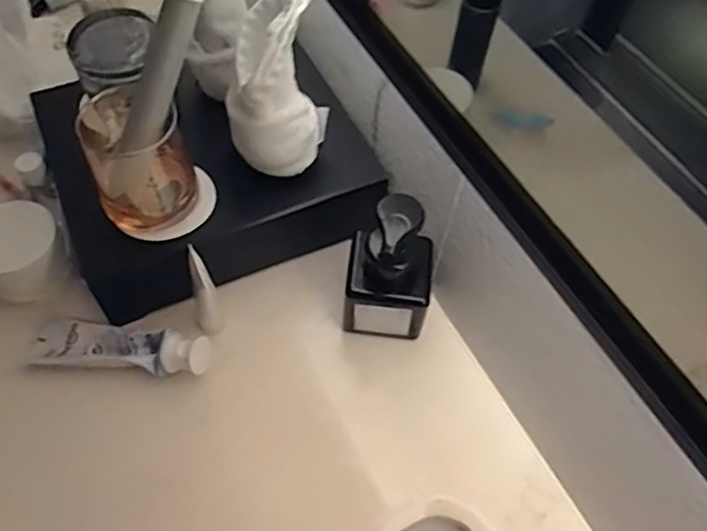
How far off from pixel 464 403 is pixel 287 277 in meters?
0.190

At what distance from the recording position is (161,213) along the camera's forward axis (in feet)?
1.591

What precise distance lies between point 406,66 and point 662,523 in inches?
18.62

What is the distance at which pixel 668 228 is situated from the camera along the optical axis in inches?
23.33

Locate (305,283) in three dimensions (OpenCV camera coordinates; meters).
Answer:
(-0.043, 0.016, 0.557)

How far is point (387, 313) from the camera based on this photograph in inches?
19.01

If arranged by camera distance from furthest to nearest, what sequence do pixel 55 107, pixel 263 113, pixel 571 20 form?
pixel 571 20 > pixel 55 107 > pixel 263 113

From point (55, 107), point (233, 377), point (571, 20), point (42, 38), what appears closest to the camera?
point (233, 377)

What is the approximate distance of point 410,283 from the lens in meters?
0.483

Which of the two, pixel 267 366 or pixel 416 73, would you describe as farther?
pixel 267 366

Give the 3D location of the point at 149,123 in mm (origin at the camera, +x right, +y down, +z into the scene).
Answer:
(-146, -101, 437)

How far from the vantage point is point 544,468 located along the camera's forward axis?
1.552 feet

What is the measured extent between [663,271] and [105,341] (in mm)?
514

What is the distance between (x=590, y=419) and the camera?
1.777 ft

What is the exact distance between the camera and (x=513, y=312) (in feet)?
1.761

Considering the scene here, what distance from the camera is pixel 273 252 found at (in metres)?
0.539

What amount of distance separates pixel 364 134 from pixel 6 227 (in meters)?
0.313

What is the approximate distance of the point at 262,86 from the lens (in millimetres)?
438

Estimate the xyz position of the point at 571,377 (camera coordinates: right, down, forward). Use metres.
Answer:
(0.193, 0.099, 0.544)

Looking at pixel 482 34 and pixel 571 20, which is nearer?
pixel 482 34

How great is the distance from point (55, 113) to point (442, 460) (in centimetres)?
46.2

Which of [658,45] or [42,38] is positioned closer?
[42,38]

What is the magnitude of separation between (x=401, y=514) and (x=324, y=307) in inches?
7.34
